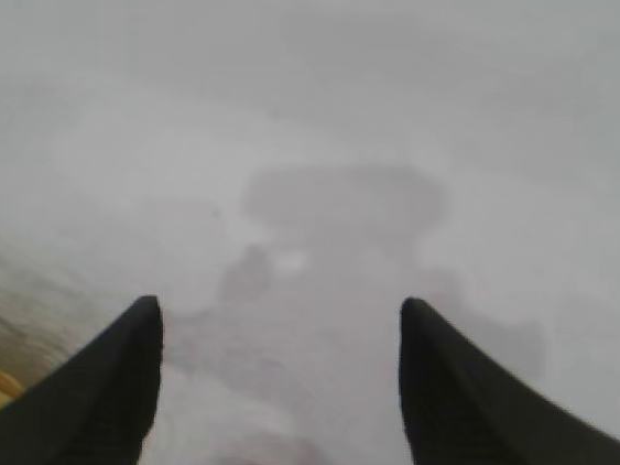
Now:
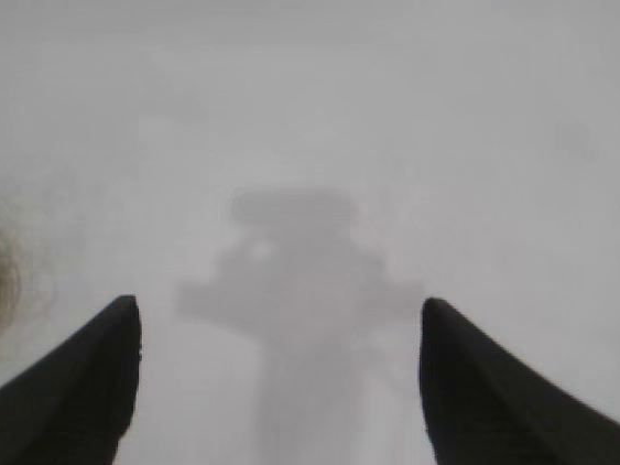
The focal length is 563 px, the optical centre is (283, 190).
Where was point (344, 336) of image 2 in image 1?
out of view
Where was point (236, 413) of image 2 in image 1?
out of view
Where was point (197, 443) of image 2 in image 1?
out of view
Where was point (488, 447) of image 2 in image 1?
on the gripper
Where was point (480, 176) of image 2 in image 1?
out of view
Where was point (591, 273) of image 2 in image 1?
out of view
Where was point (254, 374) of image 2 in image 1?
out of view
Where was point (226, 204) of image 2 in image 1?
hidden
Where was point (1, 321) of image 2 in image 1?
out of view
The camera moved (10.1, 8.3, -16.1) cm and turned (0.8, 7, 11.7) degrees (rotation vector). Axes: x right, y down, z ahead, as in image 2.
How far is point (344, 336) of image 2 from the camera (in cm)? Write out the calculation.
In image 1: out of view, so can't triangulate
Estimated depth: about 40.3 cm
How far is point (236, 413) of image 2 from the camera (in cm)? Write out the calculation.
In image 1: out of view, so can't triangulate
Estimated depth: about 39.7 cm
